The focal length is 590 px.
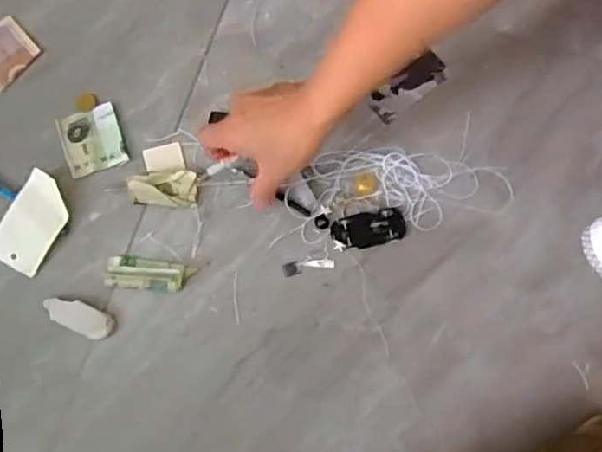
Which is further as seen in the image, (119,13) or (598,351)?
(119,13)

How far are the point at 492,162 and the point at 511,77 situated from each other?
0.290 feet

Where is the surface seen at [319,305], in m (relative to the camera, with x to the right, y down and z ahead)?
(0.016, 0.070, 0.518)

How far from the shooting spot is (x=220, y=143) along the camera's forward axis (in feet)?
1.575

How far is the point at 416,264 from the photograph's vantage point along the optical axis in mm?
526

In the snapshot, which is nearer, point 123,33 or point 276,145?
point 276,145

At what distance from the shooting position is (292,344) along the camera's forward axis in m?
0.510

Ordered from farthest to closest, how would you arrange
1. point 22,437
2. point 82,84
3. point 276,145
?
point 82,84, point 22,437, point 276,145

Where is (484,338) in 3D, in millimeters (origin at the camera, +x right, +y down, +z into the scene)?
(161, 98, 511)

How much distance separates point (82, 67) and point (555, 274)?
19.20 inches

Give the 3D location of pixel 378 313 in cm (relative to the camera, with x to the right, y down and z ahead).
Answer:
(6.8, 7.8, 51.6)

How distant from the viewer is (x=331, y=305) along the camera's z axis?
20.42 inches

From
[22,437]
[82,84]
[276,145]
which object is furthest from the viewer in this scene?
[82,84]

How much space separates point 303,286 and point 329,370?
0.250 ft

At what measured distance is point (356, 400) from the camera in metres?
0.499

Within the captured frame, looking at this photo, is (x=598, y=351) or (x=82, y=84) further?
(x=82, y=84)

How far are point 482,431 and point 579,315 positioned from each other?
0.133 metres

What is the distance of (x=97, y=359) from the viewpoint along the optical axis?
0.509m

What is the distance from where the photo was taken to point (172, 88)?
57.3 centimetres

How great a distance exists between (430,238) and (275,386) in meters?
0.191

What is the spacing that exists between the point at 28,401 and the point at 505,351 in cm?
41.5

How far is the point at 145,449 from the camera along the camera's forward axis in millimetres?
489

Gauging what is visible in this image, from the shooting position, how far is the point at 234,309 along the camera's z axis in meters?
0.518
